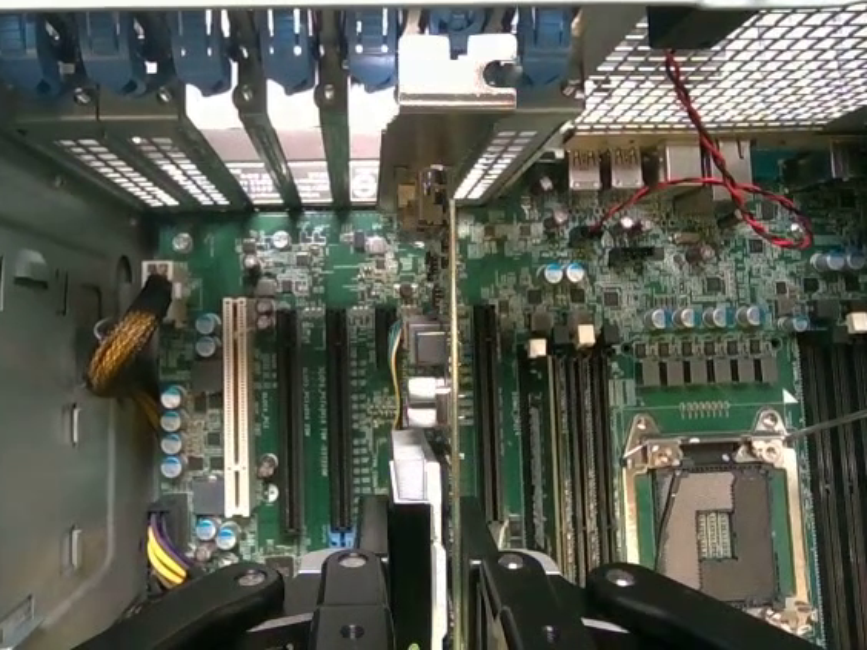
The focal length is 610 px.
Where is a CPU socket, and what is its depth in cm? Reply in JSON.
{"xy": [715, 512], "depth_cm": 25.2}
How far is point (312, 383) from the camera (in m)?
0.252
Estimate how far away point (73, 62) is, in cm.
14.5
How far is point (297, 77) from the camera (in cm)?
14.3
